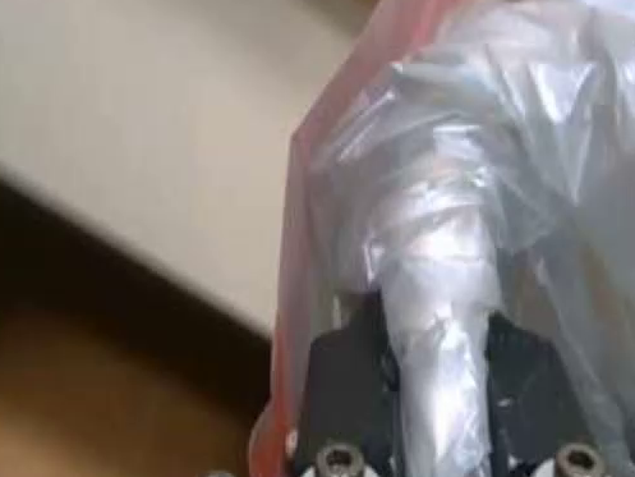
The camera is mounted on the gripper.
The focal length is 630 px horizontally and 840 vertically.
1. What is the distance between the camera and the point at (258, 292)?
around 32.2 centimeters
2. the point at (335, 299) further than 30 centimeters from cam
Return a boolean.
false
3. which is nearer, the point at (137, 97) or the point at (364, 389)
the point at (364, 389)
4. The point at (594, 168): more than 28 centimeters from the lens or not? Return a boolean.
false
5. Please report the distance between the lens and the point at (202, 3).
around 27.8 centimeters
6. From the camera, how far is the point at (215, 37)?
around 28.3 centimeters
